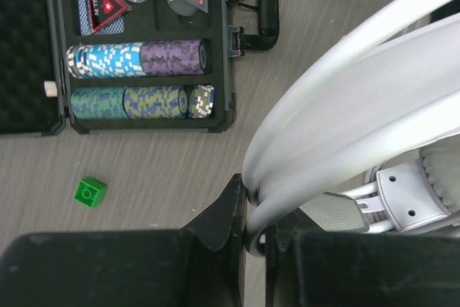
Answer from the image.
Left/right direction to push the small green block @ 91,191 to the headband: right.
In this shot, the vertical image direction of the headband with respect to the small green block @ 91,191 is up.
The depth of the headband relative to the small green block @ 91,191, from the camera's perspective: closer.
